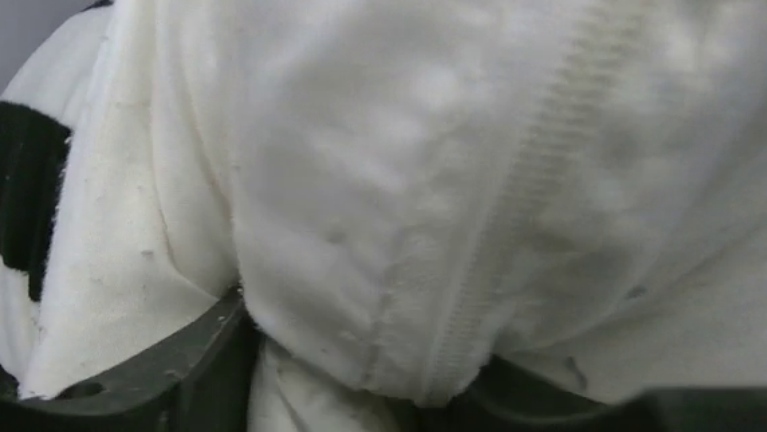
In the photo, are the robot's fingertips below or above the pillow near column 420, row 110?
below
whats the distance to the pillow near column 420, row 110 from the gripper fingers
8.7 centimetres
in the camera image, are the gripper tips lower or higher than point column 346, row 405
higher
